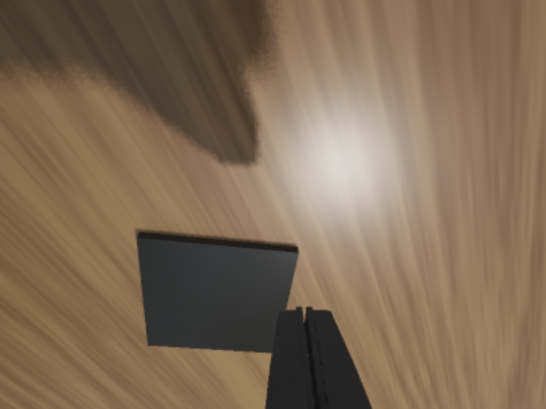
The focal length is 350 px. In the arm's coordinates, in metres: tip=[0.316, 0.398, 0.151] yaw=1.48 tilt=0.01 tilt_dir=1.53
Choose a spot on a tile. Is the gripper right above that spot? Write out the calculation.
Tile: at (213, 291)
Going straight down, the gripper lands at: (286, 208)
Offset right in the image ≈ -0.030 m
Offset up in the image ≈ -0.041 m
Image right, in the arm's axes = (cos(yaw), sin(yaw)) = (cos(1.48), sin(1.48)) = (0.091, 0.996)
Image up, in the arm's axes = (-sin(yaw), cos(yaw)) = (-0.996, 0.091)
Move = offset right × image right + offset up × image up = -0.030 × (0.091, 0.996) + (-0.041) × (-0.996, 0.091) = (0.038, -0.034) m
Goal = tip + move = (0.316, 0.398) + (0.038, -0.034) = (0.354, 0.364) m
Length of the move = √(0.038² + (-0.034)²) = 0.051 m
Lined up (within 0.02 m)? 0.051 ≥ 0.02, so no
